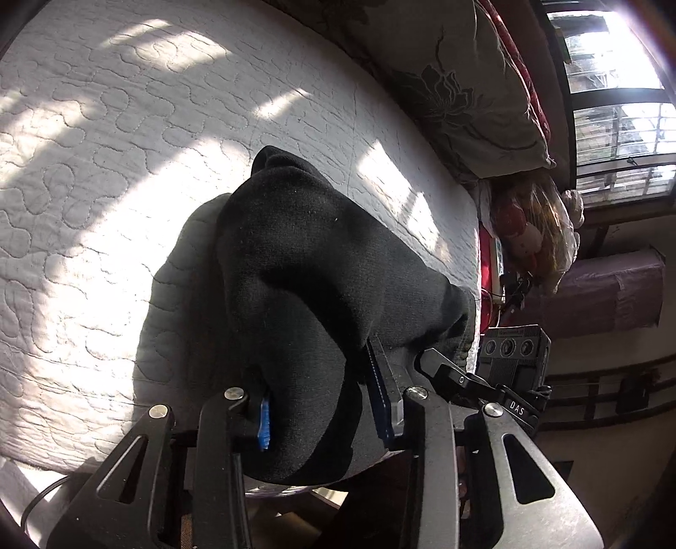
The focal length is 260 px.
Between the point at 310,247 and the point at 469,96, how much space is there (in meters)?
0.440

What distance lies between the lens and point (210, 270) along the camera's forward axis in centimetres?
13.6

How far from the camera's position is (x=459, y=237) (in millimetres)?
474

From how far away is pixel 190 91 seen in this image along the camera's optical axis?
12.7 centimetres

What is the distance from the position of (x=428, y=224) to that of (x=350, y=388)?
0.313 meters

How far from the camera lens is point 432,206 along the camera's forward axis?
1.255ft

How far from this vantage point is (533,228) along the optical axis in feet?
2.590

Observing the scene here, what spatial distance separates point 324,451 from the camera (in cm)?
9.2

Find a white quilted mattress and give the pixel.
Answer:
[106, 169]

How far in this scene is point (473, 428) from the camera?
0.068 metres

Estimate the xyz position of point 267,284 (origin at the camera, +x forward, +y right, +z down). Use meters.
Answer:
(0.104, -0.023, 0.003)

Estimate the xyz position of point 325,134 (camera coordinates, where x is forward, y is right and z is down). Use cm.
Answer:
(21.5, 0.0, -13.0)

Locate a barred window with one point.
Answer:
(613,106)

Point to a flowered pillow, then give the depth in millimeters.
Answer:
(444, 76), 296 millimeters

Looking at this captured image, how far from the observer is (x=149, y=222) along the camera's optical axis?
0.112 metres

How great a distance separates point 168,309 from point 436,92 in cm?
48.0

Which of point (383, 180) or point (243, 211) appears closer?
point (243, 211)

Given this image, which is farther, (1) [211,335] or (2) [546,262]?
(2) [546,262]

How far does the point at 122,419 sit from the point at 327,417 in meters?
0.112
